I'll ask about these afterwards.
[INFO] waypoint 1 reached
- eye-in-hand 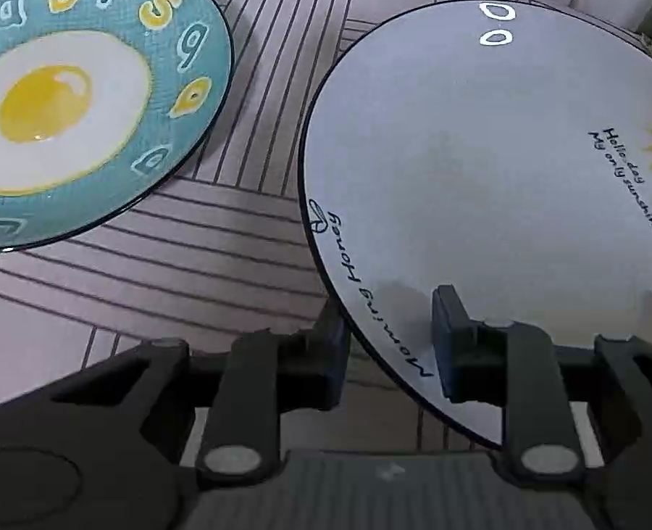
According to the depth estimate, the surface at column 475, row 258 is 17.5 cm from the camera.
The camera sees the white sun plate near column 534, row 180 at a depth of 19.1 cm.
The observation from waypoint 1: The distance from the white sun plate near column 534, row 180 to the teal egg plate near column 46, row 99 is 22.5 cm.
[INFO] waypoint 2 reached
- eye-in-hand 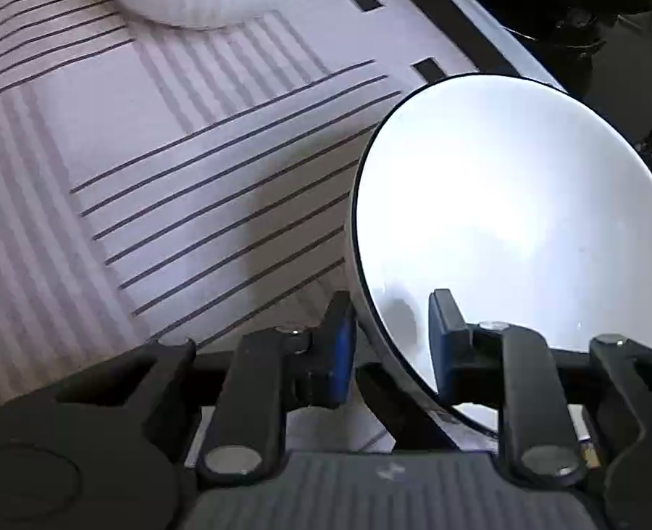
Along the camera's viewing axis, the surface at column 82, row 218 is 18.0 cm out.
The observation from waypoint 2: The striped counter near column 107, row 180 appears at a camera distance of 18.8 cm.
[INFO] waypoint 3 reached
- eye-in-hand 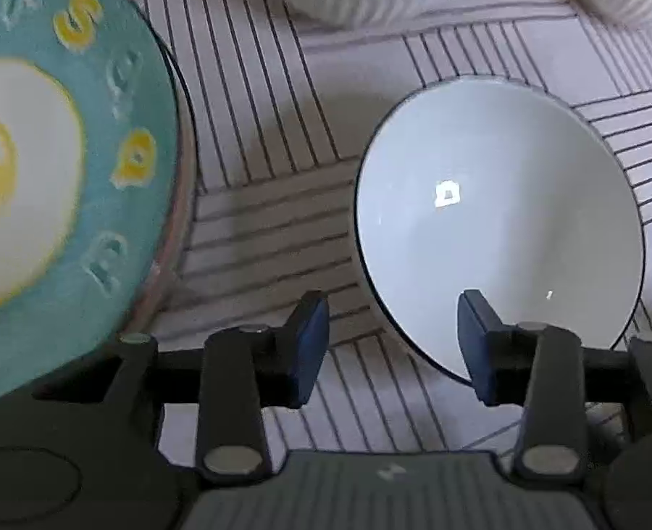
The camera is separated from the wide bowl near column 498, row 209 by 20.4 cm.
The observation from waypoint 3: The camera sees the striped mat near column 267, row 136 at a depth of 22.6 cm.
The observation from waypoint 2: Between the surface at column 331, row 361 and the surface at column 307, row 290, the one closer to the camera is the surface at column 331, row 361.
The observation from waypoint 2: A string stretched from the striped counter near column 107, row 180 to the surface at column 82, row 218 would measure 1.8 cm.
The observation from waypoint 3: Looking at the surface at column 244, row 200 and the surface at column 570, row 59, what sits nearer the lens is the surface at column 244, row 200.
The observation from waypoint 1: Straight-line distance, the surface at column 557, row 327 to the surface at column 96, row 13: 27.4 cm.
